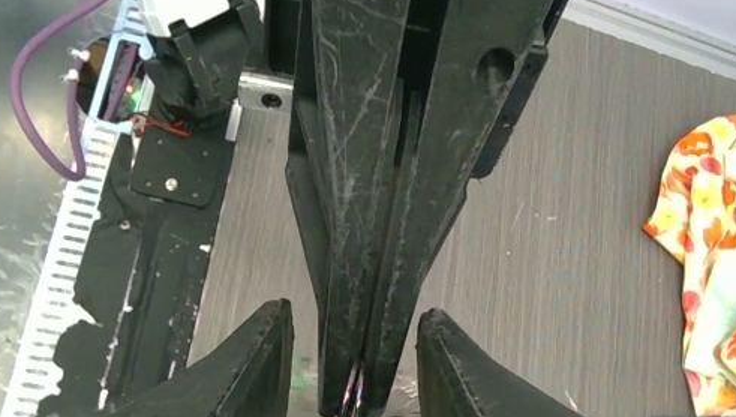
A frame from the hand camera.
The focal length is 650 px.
distance camera the spot at (147, 135)
=> 57.0 centimetres
Estimate depth: the spot at (129, 305).
=> 53.6 centimetres
Does the spot at (207, 378) fall at a range of less than 15 centimetres from the camera? Return a boolean.
=> true
Depth of the spot at (203, 236) from the viewer?
=> 56.9 centimetres
How much more remote from the camera is the spot at (516, 201) than the spot at (63, 273)?
=> 15.0 centimetres
